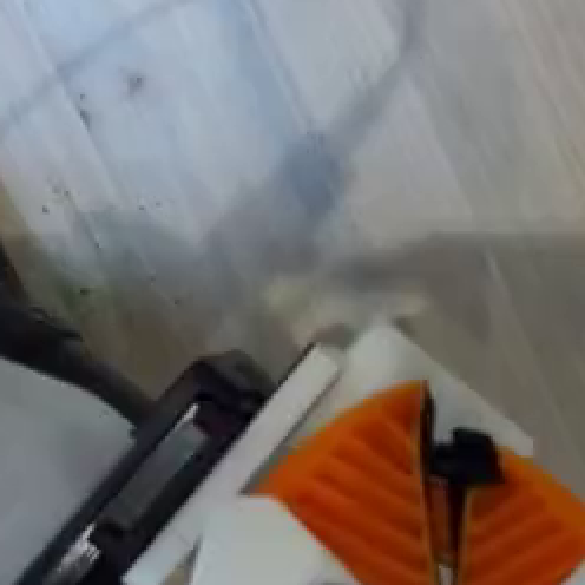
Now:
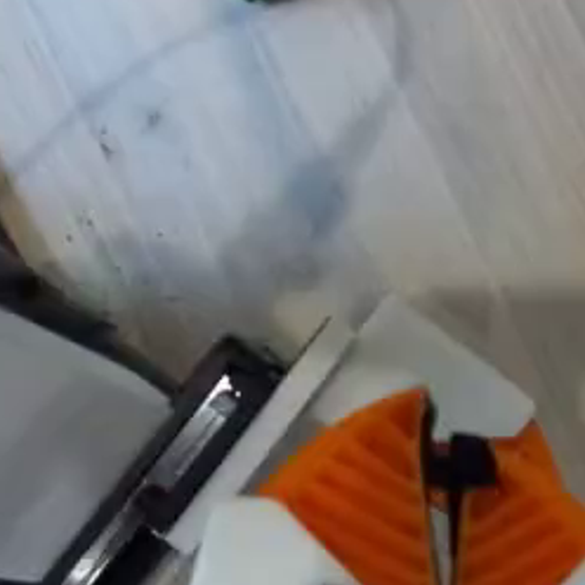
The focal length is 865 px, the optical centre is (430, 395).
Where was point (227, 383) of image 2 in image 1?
[197, 412]
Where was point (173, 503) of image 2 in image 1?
[131, 542]
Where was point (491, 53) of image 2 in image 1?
[502, 22]
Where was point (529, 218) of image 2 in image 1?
[537, 203]
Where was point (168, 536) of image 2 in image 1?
[125, 575]
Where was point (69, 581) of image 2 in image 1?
out of view
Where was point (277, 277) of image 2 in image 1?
[266, 258]
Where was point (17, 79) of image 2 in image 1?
out of view
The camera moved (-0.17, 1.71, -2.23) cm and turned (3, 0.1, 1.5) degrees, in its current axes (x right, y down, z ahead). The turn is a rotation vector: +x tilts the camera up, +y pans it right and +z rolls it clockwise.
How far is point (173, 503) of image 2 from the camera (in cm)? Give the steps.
Match in image 1: (131, 542)
Lens distortion: small
Without the rotation = (131, 542) rotated by (-3, -0.1, -1.5) degrees = (131, 597)
Parallax in y = 597 - 503 = 94 px
Pixels from centre = 597 - 395 = 202 px
Depth = (focal length * move down - pixels from centre * move ahead) / parallax = (865 * 1.71 - 202 * (-2.23)) / 94 = (1479.15 - (-450.46)) / 94 = 1929.61 / 94 = 20.5 cm
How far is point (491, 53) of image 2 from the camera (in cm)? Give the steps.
Match in image 1: (502, 22)
Lens distortion: small
Without the rotation = (502, 22) rotated by (-3, -0.1, -1.5) degrees = (490, 73)
Parallax in y = 73 - 53 = 20 px
Pixels from centre = 73 - 395 = -322 px
Depth = (focal length * move down - pixels from centre * move ahead) / parallax = (865 * 1.71 - (-322) * (-2.23)) / 20 = (1479.15 - 718.06) / 20 = 761.09 / 20 = 38.1 cm
